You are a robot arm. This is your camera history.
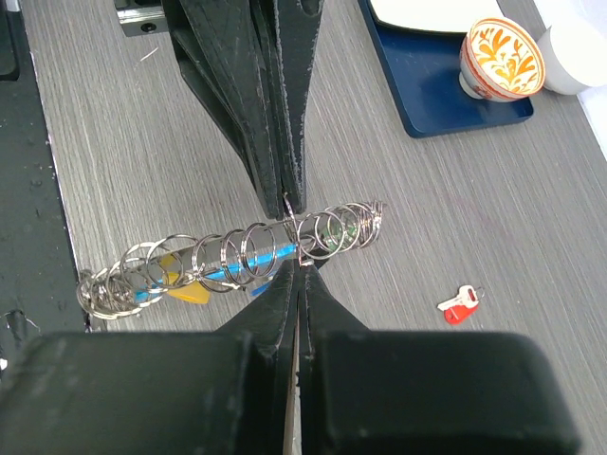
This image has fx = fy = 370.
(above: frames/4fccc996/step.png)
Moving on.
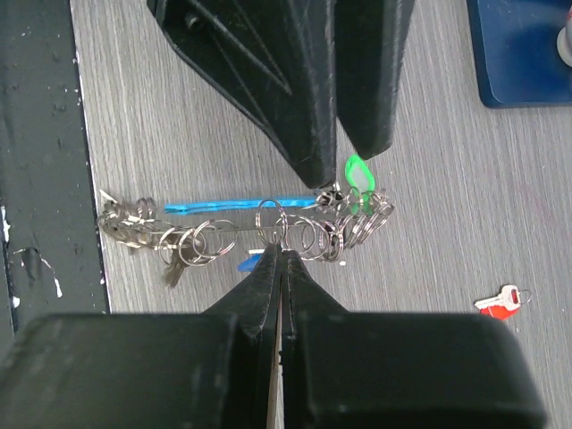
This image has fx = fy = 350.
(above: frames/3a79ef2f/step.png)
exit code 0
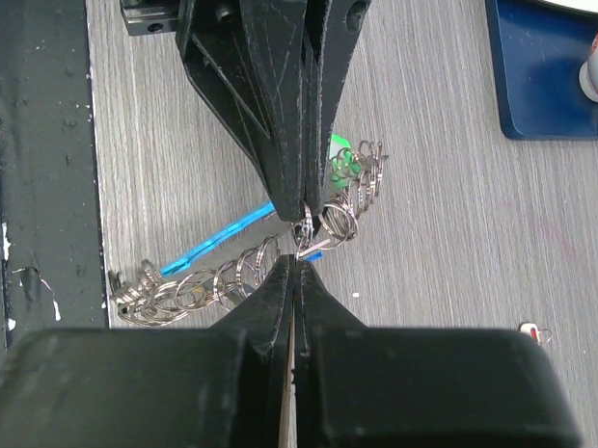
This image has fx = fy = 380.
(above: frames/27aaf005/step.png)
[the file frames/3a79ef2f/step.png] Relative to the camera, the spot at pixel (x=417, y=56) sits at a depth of 334 mm.
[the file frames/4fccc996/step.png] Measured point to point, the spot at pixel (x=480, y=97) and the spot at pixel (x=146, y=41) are 403 mm apart.
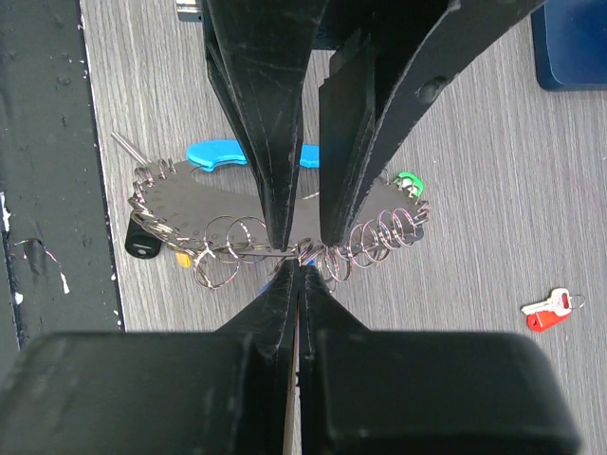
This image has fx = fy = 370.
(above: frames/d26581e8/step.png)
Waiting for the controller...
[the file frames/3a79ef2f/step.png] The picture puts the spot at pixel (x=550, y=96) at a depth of 367 mm.
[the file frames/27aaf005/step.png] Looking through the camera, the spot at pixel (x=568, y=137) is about 379 mm away.
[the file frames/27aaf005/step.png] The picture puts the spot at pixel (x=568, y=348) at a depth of 370 mm.
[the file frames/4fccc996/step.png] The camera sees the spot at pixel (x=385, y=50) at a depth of 457 mm.
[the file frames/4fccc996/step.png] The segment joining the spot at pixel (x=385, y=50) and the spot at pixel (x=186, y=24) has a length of 383 mm.
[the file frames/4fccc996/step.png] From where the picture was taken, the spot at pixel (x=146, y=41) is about 366 mm away.
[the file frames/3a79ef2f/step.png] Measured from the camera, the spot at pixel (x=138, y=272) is 265 mm away.
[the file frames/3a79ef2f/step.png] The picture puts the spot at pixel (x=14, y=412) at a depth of 29 mm.
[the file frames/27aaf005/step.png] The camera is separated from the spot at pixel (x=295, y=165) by 139 mm.
